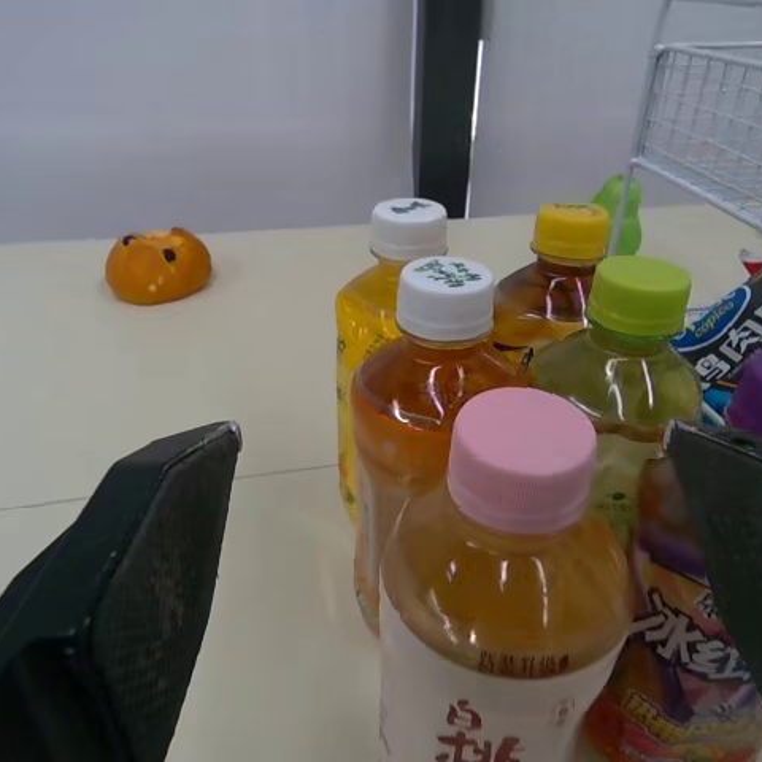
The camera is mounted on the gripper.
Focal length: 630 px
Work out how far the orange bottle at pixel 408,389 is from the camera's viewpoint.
194 millimetres
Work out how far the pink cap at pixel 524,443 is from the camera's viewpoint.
126 millimetres
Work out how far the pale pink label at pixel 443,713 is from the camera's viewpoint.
147 millimetres
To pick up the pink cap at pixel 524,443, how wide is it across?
29 millimetres
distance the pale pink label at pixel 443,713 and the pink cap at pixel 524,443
71 millimetres
